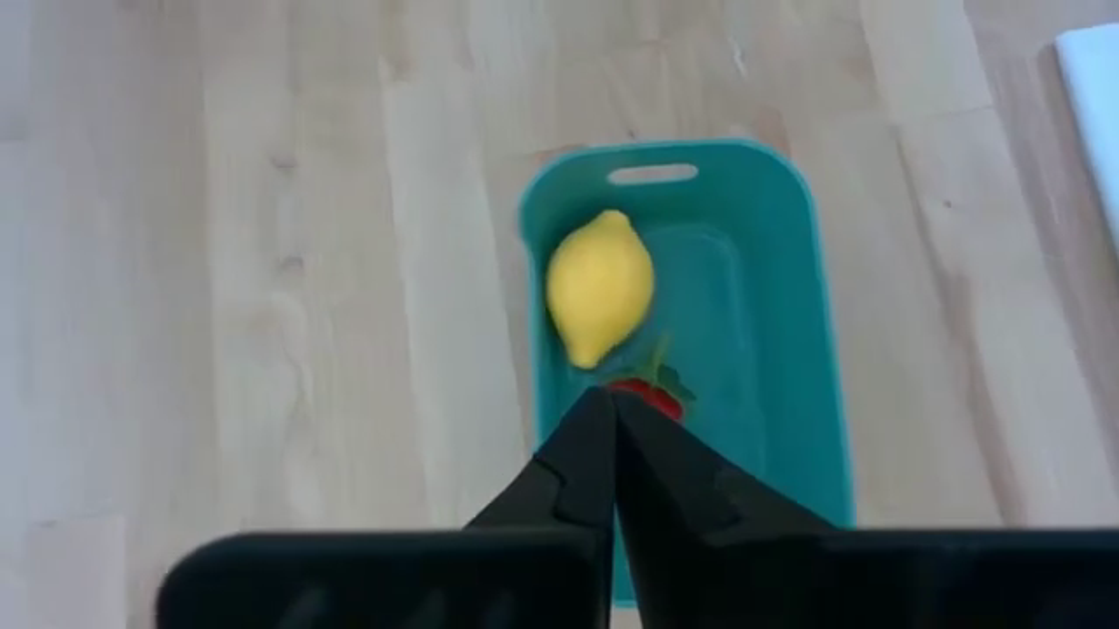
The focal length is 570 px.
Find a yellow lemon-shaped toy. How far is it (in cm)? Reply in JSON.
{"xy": [600, 264], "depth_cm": 21.5}
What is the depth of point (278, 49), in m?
0.286
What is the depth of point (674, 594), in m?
0.068
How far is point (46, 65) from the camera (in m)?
0.295
